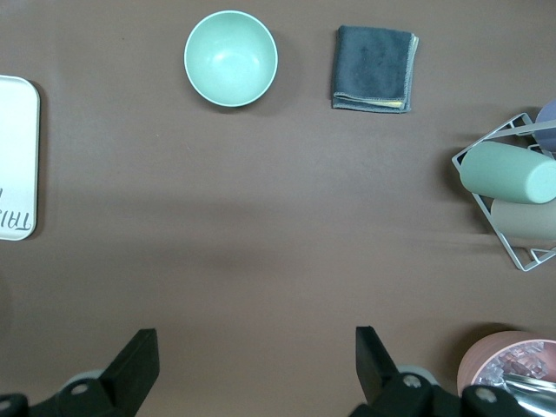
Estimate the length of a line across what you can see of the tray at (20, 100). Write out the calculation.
True size ≈ 26.4 cm
Opposite edges: (19, 78), (19, 239)
Size in pixels = 239 − 78 = 161 px
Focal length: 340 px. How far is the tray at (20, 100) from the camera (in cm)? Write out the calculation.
Depth = focal length × true size ÷ size in pixels = 340 × 26.4 ÷ 161 = 55.8 cm
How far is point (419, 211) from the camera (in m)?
0.553
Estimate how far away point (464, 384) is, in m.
0.511
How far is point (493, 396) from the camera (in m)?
0.093
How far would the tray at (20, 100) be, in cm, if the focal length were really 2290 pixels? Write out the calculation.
Depth = focal length × true size ÷ size in pixels = 2290 × 26.4 ÷ 161 = 375.5 cm
